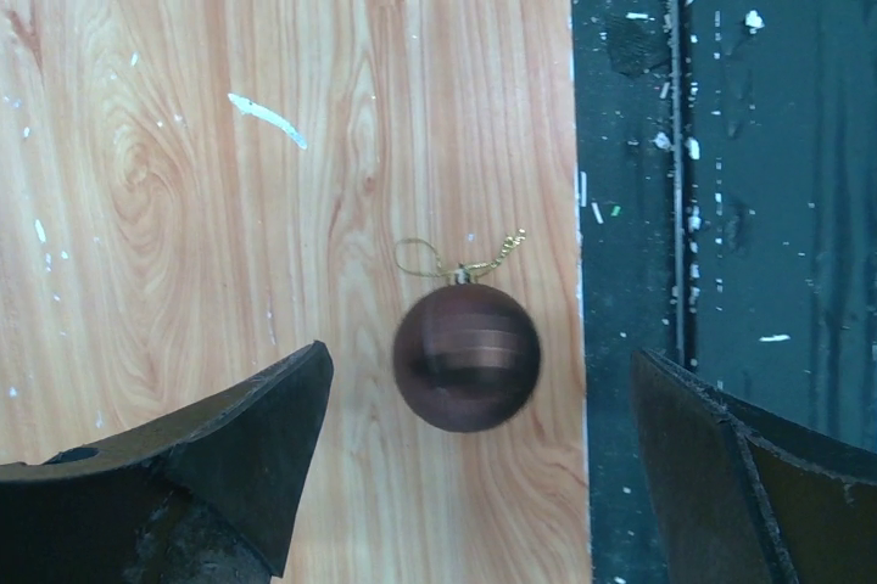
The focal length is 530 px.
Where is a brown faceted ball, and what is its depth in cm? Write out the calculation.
Position in the image: (467, 343)
Edge pixels: (392, 357), (540, 357)
Size in pixels = 540 - 392 = 148 px
Actual size ~ 4.8 cm
Distance from the camera = focal length * actual size / size in pixels = 530 * 4.8 / 148 = 17.2 cm
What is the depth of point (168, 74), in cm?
19.4
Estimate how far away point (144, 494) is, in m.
0.067
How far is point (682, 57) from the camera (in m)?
0.177
